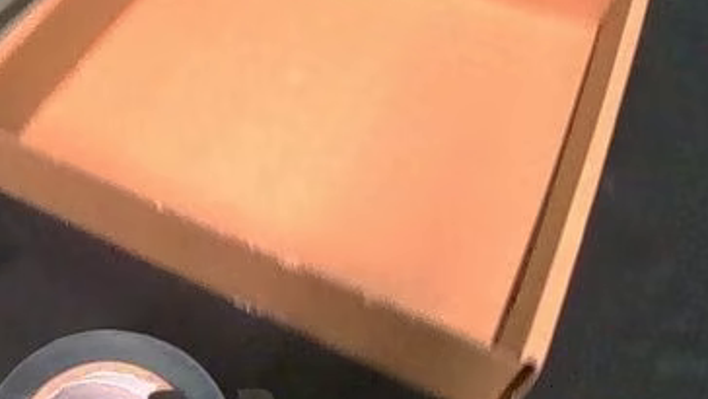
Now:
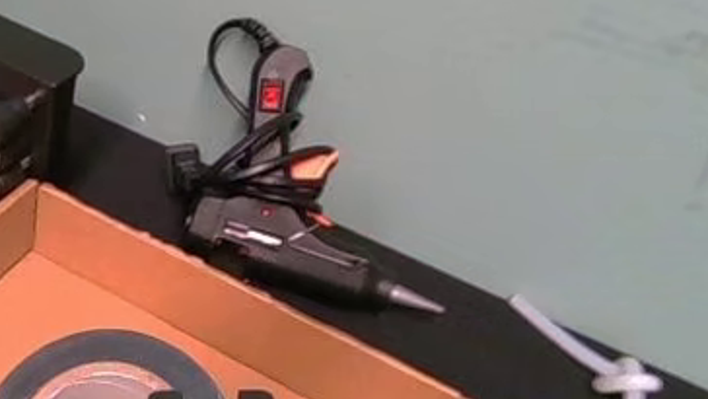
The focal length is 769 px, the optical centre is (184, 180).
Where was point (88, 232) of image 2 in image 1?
out of view
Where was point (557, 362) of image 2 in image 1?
out of view
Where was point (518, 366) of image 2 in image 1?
out of view
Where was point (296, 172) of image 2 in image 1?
out of view
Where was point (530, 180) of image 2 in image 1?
out of view
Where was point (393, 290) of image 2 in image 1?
out of view
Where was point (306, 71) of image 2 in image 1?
out of view
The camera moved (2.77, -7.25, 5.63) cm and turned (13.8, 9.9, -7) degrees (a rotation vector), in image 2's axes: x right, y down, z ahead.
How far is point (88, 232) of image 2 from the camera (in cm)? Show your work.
Match in image 1: out of view, so can't triangulate
Depth by eye ≈ 33.2 cm
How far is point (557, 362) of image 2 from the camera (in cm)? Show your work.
Match in image 1: out of view, so can't triangulate
Depth by eye ≈ 35.7 cm
